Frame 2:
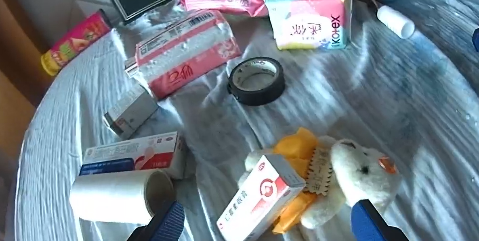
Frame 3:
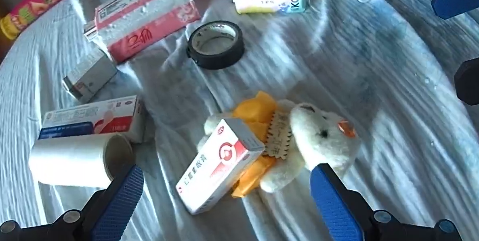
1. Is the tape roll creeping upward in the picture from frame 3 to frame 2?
No
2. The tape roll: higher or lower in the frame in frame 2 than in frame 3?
Lower
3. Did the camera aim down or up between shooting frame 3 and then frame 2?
Up
